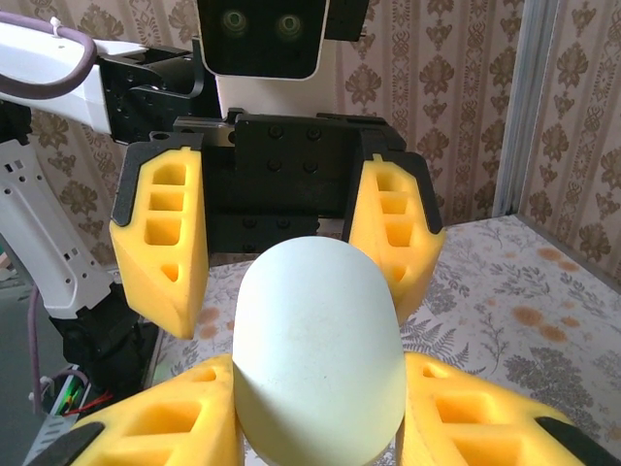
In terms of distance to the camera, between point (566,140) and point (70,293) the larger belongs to point (566,140).
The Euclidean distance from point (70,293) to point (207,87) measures 13 inches.
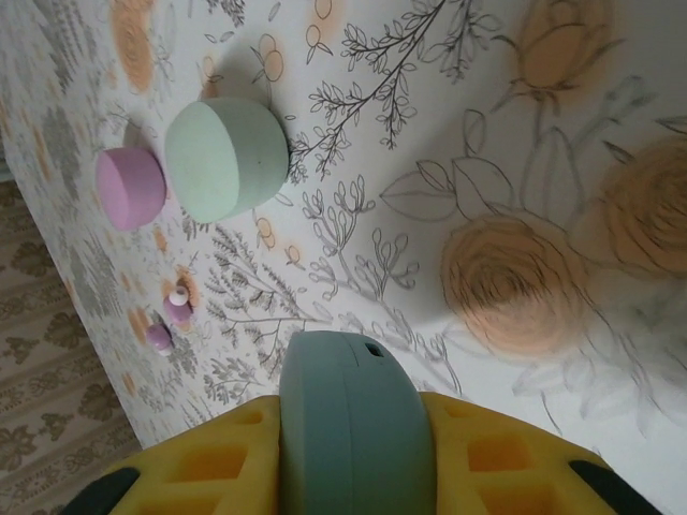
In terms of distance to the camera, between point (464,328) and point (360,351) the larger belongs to point (464,328).
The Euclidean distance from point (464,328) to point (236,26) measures 5 inches.
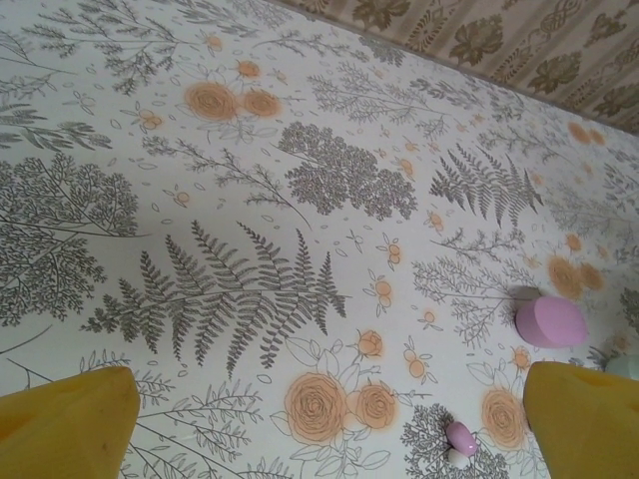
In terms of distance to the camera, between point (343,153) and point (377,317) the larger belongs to point (343,153).
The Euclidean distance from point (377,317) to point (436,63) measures 14 inches.
